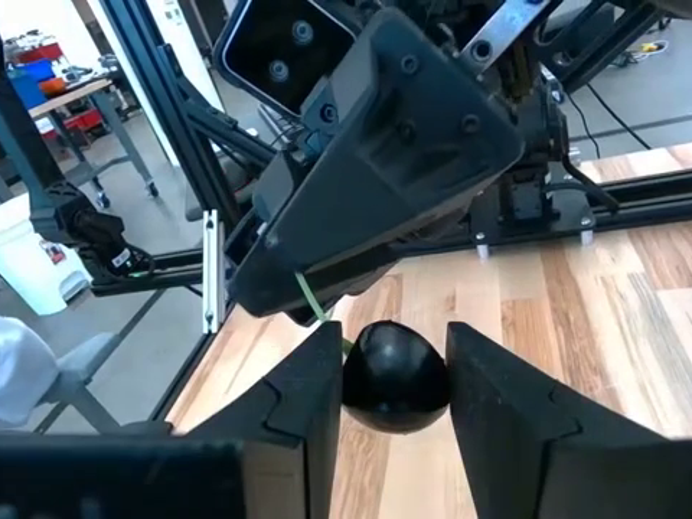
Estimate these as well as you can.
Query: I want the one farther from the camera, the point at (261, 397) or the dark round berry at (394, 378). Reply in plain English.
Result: Of the pair the point at (261, 397) and the dark round berry at (394, 378), the one farther out is the dark round berry at (394, 378).
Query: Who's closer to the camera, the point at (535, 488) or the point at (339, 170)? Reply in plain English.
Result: Of the point at (339, 170) and the point at (535, 488), the one nearer the lens is the point at (535, 488).
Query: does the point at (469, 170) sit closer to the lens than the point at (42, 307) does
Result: yes
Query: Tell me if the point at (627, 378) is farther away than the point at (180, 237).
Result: no
